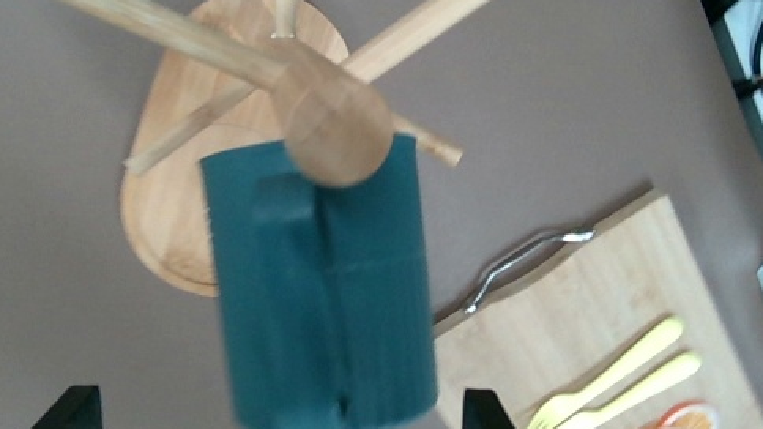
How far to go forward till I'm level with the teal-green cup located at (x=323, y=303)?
0.009 m
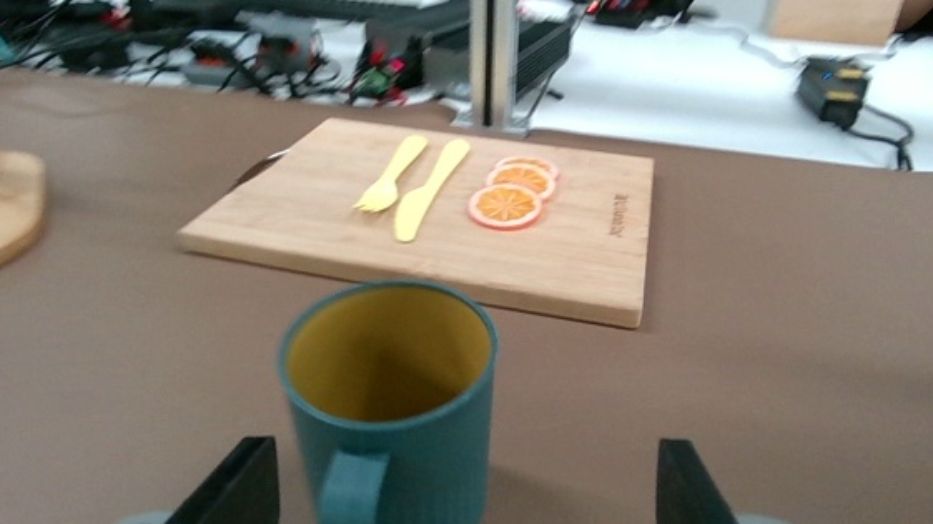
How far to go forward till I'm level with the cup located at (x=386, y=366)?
0.122 m
